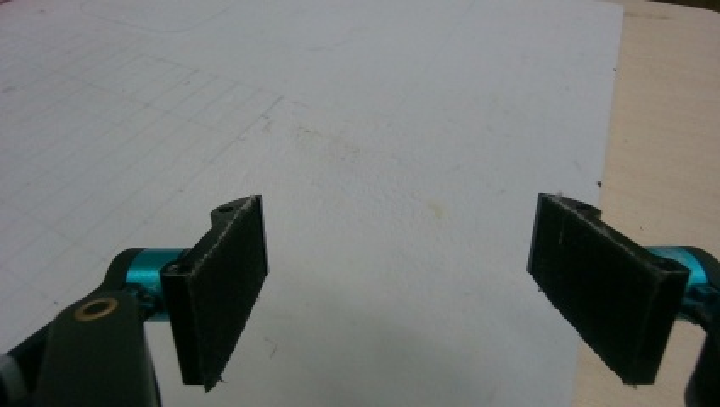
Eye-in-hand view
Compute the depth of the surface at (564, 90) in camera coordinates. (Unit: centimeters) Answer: The camera is 25.0cm from the surface at (564, 90).
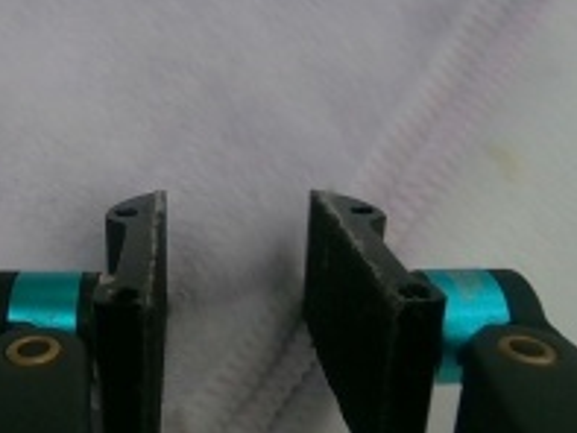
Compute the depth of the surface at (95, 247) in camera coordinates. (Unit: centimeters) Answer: The camera is 11.7cm from the surface at (95, 247).
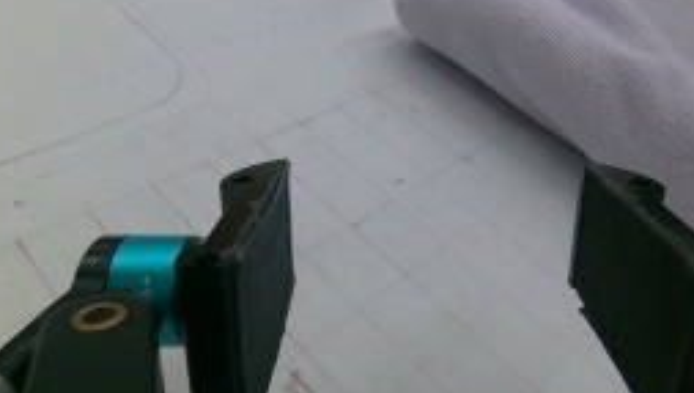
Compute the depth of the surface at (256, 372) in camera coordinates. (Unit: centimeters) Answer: The camera is 8.1cm from the surface at (256, 372).
